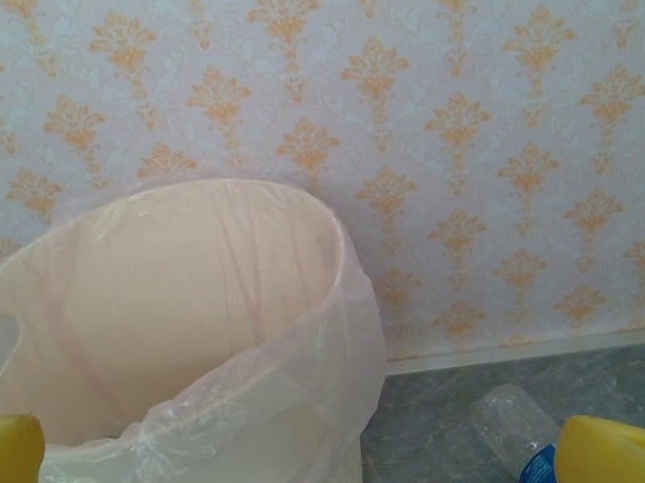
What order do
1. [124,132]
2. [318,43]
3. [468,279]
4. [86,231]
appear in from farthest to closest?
[468,279], [124,132], [318,43], [86,231]

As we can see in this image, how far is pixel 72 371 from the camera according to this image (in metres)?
0.415

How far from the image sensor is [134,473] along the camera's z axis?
0.204m

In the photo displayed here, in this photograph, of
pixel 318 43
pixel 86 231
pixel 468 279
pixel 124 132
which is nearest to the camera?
pixel 86 231

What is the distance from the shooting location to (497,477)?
0.487 m

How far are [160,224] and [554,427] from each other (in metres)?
0.396

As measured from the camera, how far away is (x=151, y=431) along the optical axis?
0.676 ft

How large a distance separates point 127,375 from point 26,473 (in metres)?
0.409

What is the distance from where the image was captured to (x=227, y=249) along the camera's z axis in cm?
45.9

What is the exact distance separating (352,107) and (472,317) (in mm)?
300

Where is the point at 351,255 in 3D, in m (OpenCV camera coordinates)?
(0.017, 0.009, 0.309)

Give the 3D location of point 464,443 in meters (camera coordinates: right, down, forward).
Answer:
(0.144, 0.206, 0.521)

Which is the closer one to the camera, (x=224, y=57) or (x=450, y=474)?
(x=224, y=57)

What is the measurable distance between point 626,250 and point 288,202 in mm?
405

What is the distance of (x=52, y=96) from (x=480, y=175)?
416 mm

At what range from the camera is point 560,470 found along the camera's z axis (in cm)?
9.5

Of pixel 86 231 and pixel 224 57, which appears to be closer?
pixel 86 231

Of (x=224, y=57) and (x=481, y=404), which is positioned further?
(x=481, y=404)

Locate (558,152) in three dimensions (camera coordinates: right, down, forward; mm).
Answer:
(231, -87, 509)

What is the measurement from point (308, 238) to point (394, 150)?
15.6 cm

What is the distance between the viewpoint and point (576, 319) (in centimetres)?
62.7

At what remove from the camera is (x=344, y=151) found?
0.500 meters

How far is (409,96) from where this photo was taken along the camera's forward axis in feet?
1.553
